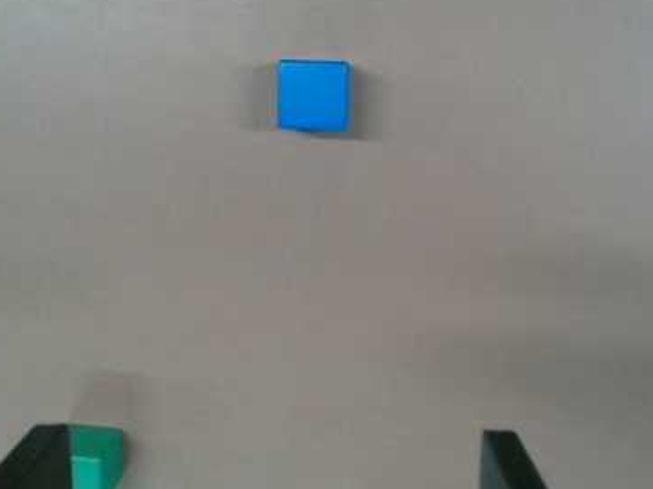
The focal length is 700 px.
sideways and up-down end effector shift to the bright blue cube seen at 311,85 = 0.00 meters to the right and 0.10 meters up
